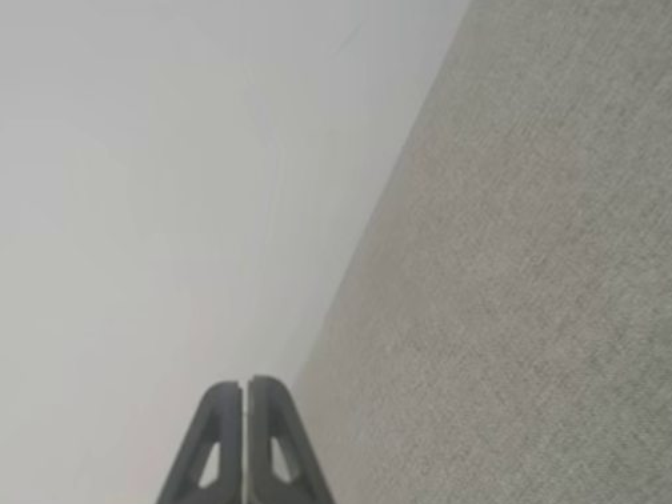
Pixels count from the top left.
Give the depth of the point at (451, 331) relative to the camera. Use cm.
Maybe 28.0cm.

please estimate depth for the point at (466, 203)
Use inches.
It's about 11.9in away.

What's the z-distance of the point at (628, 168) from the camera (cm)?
21.5cm or so.

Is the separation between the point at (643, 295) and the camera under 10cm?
no

